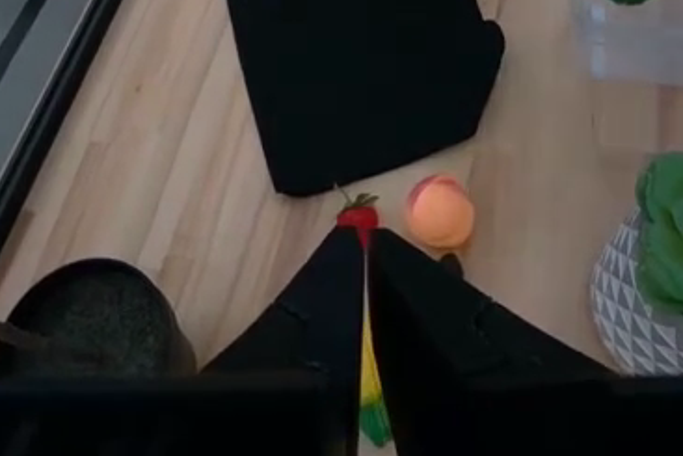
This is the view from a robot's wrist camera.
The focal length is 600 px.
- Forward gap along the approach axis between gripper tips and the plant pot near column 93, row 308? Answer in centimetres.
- Approximately 24.2 cm
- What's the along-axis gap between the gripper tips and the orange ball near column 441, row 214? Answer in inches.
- Approximately 11.4 in
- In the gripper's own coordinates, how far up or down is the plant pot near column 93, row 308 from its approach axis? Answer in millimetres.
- Down by 174 mm
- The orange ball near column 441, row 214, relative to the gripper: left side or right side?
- Right
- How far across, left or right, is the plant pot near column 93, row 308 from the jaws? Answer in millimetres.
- Left by 155 mm
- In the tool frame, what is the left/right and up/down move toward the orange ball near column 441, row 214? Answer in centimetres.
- Right by 8.1 cm, down by 12.8 cm
